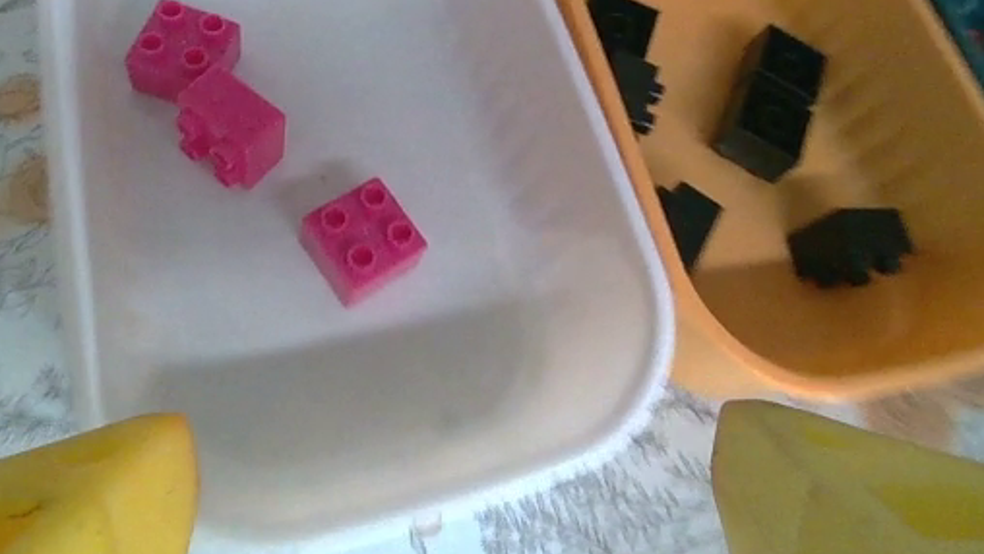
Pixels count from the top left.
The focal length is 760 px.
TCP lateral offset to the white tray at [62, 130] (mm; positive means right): -105
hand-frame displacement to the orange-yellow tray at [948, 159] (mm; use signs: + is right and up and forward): [202, -56, 205]
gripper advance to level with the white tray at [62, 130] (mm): 119
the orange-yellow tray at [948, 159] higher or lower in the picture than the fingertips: higher
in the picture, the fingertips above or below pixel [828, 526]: above
